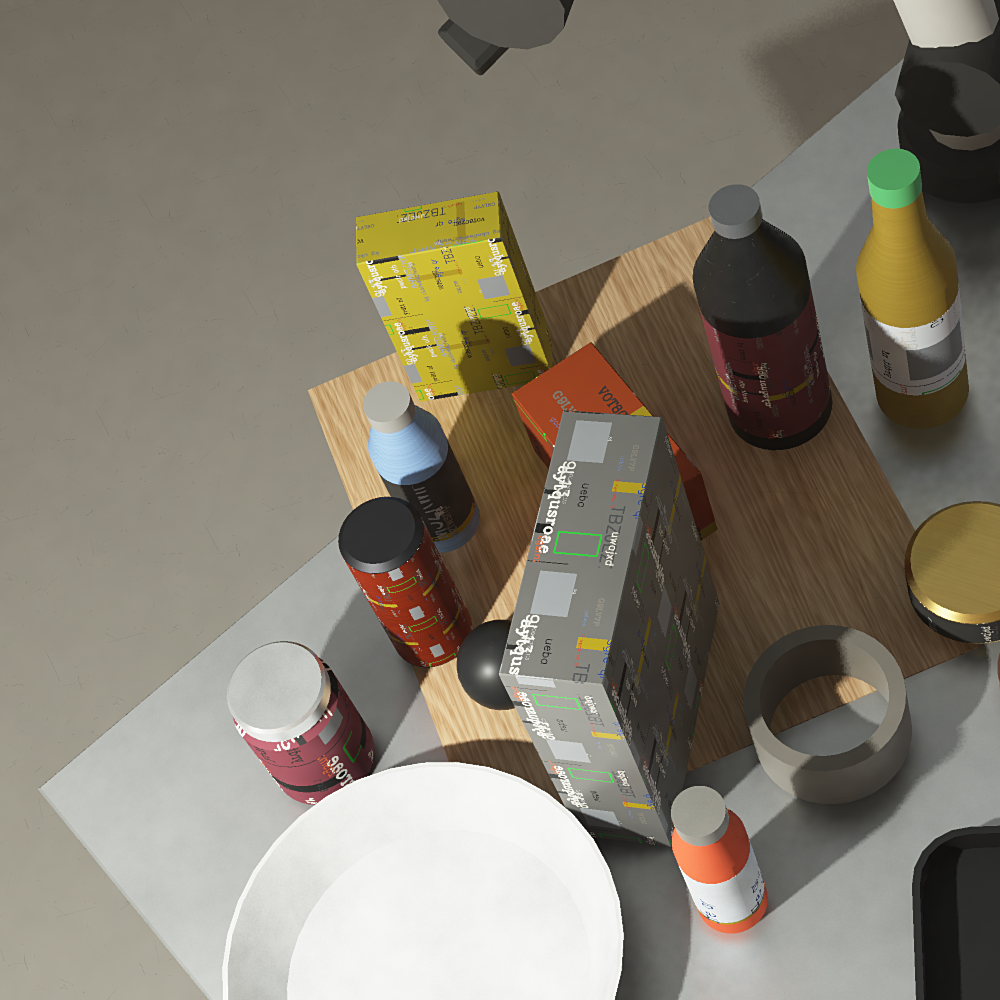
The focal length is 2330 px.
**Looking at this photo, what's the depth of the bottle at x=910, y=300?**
Approximately 1.39 m

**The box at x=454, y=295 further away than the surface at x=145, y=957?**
No

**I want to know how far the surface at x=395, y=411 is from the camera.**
Approximately 1.42 m

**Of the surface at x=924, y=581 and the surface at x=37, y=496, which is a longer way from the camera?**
The surface at x=37, y=496

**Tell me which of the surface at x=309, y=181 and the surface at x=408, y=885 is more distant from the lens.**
The surface at x=309, y=181

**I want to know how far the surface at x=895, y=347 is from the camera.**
Approximately 1.43 m

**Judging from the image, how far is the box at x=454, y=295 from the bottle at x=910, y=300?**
Approximately 0.30 m

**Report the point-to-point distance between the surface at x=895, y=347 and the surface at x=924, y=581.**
Approximately 0.15 m

